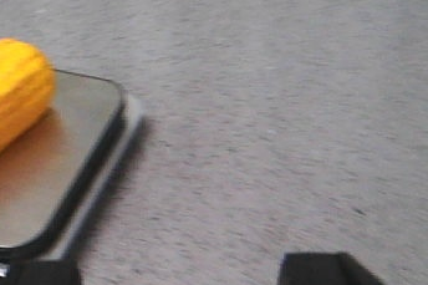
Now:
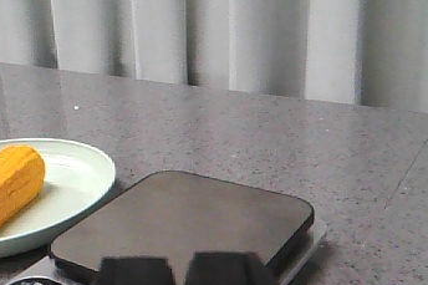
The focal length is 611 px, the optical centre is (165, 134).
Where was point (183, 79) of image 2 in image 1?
out of view
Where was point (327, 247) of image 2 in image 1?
[145, 125]
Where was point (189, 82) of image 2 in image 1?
out of view
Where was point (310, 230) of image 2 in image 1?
[124, 117]
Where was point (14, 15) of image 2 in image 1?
out of view
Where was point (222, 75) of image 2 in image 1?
out of view
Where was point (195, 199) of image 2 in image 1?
out of view
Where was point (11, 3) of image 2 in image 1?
out of view
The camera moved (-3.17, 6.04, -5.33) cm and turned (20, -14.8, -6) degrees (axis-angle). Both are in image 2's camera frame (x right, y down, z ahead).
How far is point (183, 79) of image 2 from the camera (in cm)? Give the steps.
Match in image 1: out of view, so can't triangulate
Depth by eye ≈ 86.4 cm
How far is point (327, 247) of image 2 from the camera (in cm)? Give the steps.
Match in image 1: (145, 125)
Lens distortion: small
With the camera's turn undone = (145, 125) rotated by (-20, 14.8, 6) degrees = (299, 356)
Disparity in y = 356 − 247 = 109 px
Pixels from centre = 356 − 134 = 222 px
Depth = (focal length × move down − pixels from centre × move ahead) / disparity = (611 × 6.04 − 222 × (-5.33)) / 109 = (3690.44 − (-1183.26)) / 109 = 4873.7 / 109 = 44.7 cm
